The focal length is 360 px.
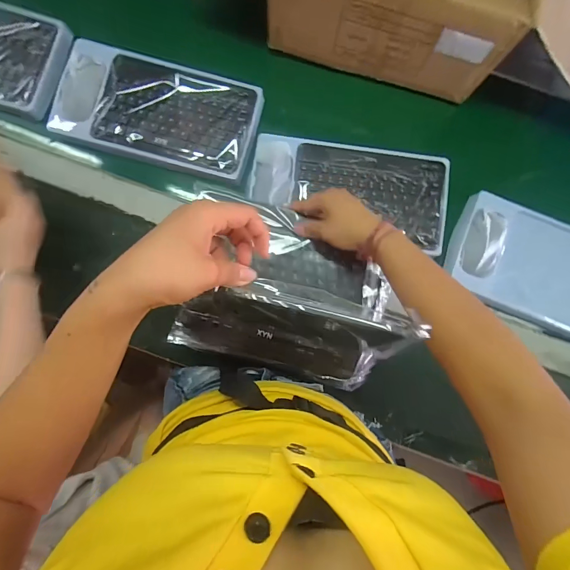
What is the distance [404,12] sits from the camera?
19.21 inches

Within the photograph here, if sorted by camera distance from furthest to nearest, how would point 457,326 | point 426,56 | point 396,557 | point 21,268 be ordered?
1. point 426,56
2. point 21,268
3. point 457,326
4. point 396,557

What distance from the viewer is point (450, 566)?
0.484ft

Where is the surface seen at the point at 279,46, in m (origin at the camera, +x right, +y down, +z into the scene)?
(-0.010, -0.411, 0.614)

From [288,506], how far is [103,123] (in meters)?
0.644

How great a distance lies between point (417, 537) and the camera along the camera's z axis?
0.508 ft

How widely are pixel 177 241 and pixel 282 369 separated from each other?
0.295 metres

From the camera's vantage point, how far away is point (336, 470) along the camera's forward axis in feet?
0.639

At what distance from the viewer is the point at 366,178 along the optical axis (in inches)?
23.33

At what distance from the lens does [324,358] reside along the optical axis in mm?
482

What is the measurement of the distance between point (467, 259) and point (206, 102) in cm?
50.2

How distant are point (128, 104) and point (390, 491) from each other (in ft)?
2.175

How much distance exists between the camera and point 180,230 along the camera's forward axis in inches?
9.69

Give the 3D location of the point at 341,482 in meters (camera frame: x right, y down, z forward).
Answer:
(0.028, 0.099, 0.179)

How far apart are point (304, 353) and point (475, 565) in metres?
0.335

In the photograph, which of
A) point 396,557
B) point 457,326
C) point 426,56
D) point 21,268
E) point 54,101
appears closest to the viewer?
point 396,557

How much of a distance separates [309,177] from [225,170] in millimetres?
140

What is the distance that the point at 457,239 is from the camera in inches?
23.30

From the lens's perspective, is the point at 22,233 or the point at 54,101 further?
the point at 54,101

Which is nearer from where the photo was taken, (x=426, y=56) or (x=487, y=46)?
(x=487, y=46)

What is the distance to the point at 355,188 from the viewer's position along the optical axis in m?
0.591

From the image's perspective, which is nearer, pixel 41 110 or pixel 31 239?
pixel 31 239

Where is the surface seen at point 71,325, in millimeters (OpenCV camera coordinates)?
(-143, 27, 239)
